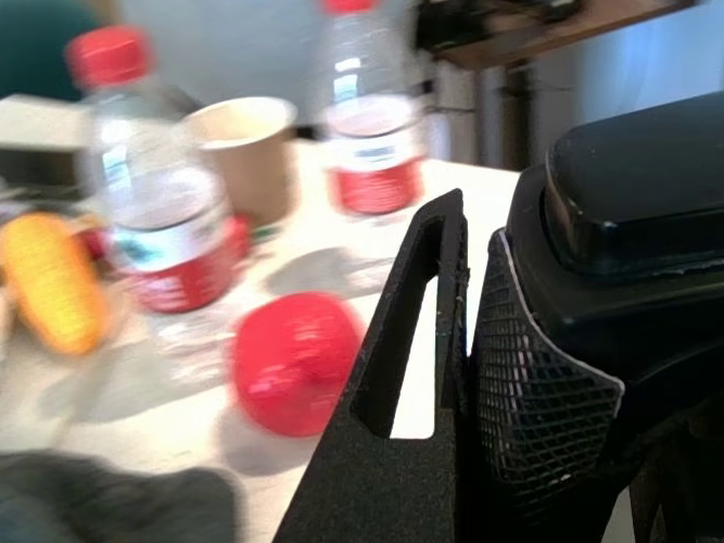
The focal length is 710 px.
In the depth comparison of the grey cloth seen at (50, 532) and the paper cup seen at (245, 153), the closer one is the grey cloth.
The range from the camera to point (221, 250) is four hundred nineteen millimetres.
Between point (98, 324) and point (81, 223), the object deeper in the scene is point (81, 223).
The z-distance from the camera to point (634, 52) is one thousand five hundred seventy-five millimetres.
In camera coordinates, point (506, 43) has a depth of one thousand eighty-two millimetres.
Of the pair point (657, 47) and point (236, 4), the one farther out is point (657, 47).
